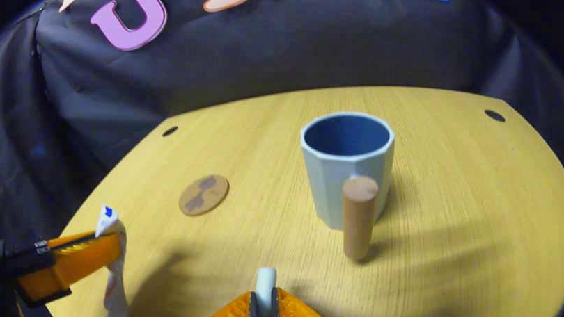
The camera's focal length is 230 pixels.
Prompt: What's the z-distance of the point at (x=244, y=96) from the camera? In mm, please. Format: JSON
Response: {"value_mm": 617}

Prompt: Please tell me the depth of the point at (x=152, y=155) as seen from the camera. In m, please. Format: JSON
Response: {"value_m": 0.489}

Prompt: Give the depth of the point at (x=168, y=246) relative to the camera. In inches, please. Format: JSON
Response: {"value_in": 9.1}

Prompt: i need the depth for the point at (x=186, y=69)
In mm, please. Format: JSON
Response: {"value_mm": 564}

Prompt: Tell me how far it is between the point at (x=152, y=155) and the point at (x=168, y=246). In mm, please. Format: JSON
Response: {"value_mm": 342}

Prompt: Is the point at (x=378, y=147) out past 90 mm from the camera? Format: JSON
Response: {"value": true}

